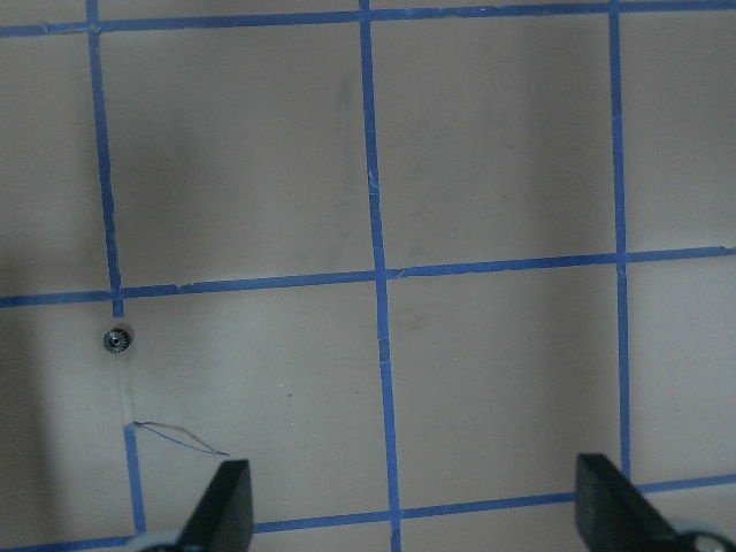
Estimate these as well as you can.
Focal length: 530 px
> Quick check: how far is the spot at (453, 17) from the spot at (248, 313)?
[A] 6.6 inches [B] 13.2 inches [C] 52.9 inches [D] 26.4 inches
B
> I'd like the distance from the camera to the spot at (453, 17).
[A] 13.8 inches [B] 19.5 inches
B
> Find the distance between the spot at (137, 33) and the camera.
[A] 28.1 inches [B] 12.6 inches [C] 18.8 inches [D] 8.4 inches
C
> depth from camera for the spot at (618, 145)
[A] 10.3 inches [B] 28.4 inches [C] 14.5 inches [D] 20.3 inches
D
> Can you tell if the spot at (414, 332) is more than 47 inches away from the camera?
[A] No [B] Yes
A
